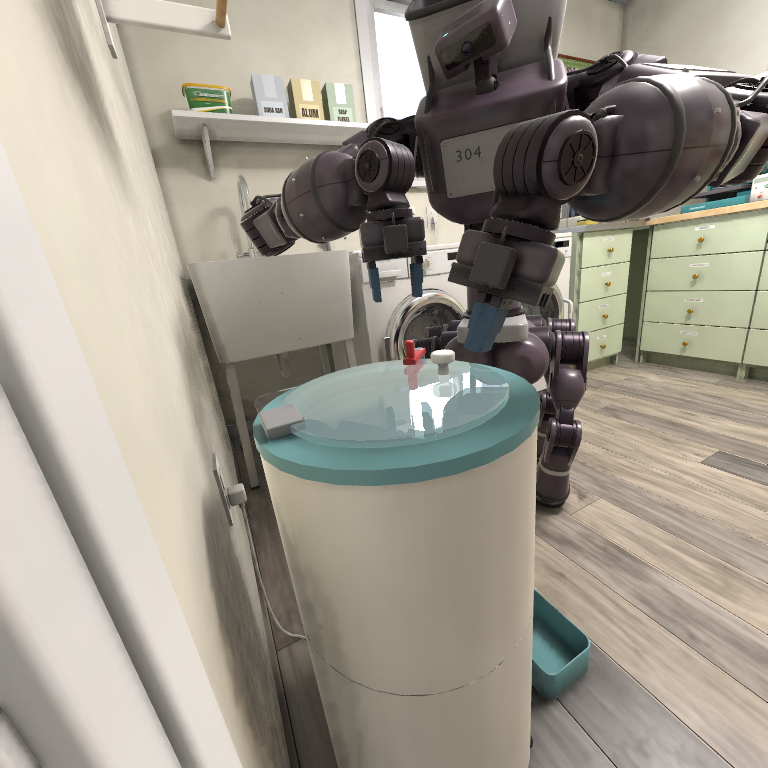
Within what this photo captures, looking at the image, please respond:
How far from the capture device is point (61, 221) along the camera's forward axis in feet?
0.588

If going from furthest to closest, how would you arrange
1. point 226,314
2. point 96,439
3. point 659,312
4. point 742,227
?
1. point 659,312
2. point 742,227
3. point 226,314
4. point 96,439

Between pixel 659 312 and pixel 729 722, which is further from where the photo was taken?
pixel 659 312

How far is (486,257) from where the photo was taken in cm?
32.3

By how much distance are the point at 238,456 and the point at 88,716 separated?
1755 mm

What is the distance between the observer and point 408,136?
831mm

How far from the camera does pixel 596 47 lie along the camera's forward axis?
2379 mm

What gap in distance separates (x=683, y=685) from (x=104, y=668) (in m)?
0.943

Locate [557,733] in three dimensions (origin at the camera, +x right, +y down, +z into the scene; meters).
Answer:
(0.291, 0.587, 0.588)

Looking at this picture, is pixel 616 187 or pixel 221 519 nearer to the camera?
pixel 616 187

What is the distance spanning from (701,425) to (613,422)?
1.046 feet

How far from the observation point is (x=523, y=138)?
305 millimetres

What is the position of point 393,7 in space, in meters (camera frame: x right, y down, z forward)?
(0.049, -1.936, 1.799)

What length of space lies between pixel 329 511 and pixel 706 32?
3449mm

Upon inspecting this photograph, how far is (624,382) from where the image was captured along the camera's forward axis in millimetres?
2029

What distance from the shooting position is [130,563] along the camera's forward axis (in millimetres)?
106

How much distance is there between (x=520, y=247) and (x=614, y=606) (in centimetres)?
86.7

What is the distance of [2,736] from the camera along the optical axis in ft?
0.219

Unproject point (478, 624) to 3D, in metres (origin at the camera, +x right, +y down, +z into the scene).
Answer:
(0.096, 0.244, 0.355)

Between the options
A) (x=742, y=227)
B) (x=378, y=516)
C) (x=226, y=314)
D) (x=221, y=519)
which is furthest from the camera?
(x=742, y=227)

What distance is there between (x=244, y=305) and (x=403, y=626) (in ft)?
3.679

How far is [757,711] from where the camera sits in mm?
586

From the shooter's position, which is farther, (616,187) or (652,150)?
(616,187)
